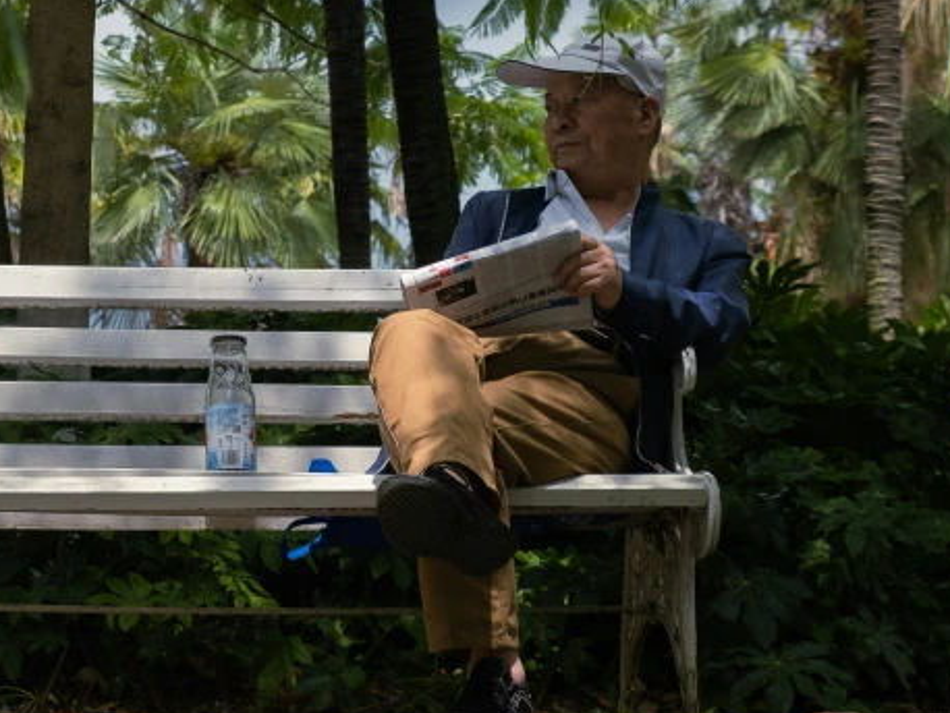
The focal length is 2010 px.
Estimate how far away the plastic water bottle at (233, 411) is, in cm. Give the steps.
Edge pixels: (228, 334), (230, 471)
True span ≈ 32.3 cm
Span in the image = √((230 − 228)² + (471 − 334)²) = 137 px
Distance = focal length × true span ÷ span in the image = 2010 × 32.3 ÷ 137 = 473.9 cm
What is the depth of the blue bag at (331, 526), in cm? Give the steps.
Edge pixels: (314, 457), (313, 554)
True span ≈ 22.2 cm
Span in the image = √((314 − 313)² + (554 − 457)²) = 97 px
Distance = focal length × true span ÷ span in the image = 2010 × 22.2 ÷ 97 = 460.0 cm
